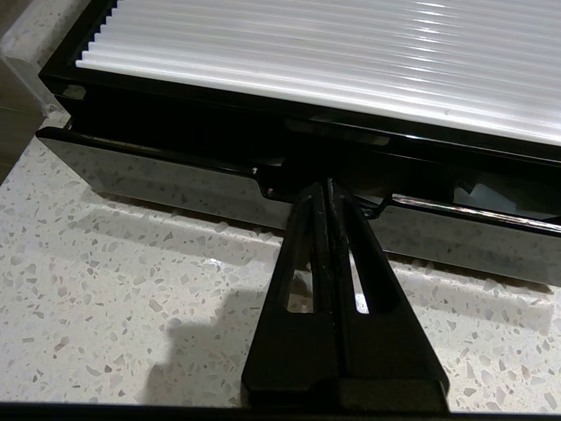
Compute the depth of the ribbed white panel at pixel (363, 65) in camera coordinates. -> 13.2 cm
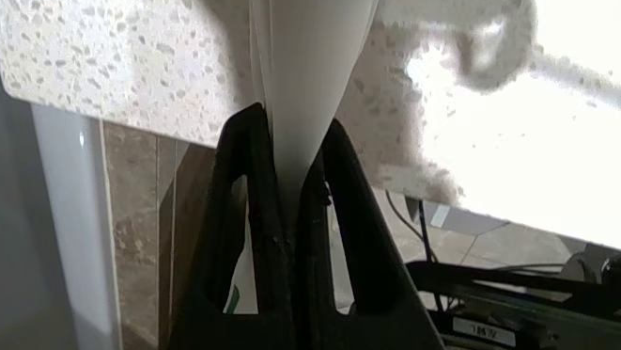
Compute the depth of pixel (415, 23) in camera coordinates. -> 20.4 cm
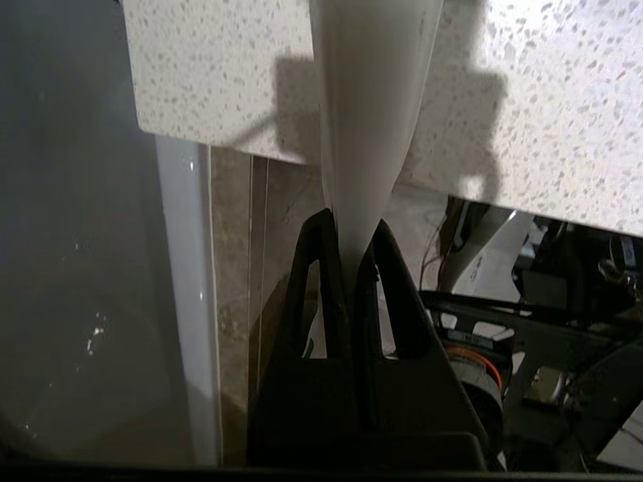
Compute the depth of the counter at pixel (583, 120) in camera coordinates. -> 22.4 cm
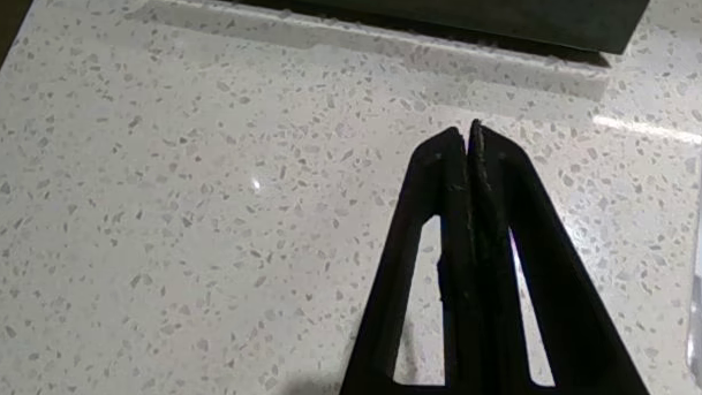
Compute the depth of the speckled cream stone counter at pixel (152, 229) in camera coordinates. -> 31.6 cm
